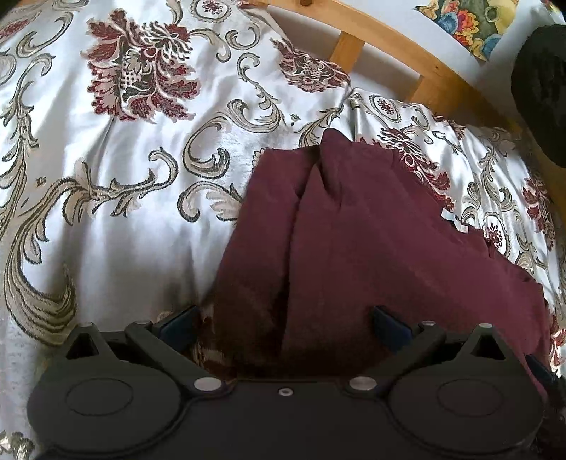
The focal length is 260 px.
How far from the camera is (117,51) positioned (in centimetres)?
15.8

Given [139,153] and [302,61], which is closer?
[139,153]

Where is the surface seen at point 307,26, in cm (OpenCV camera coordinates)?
(4.1, -39.8, 36.2)

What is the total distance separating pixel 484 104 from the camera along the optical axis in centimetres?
42.9

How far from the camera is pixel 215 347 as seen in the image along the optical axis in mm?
135

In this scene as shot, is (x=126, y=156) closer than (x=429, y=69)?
Yes

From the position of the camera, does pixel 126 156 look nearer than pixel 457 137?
Yes

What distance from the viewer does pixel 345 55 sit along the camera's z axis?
393 millimetres

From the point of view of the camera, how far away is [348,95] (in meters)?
0.363

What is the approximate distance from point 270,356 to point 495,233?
0.404m

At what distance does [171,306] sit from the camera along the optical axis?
132mm

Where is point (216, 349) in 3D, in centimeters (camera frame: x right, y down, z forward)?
(-3.8, 5.9, 13.4)

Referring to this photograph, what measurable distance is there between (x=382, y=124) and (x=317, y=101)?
10.1 cm

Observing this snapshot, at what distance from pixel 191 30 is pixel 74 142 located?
0.803 feet

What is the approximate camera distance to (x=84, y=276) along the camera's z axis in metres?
0.112

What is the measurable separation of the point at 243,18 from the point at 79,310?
0.437m

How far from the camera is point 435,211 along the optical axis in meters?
0.287
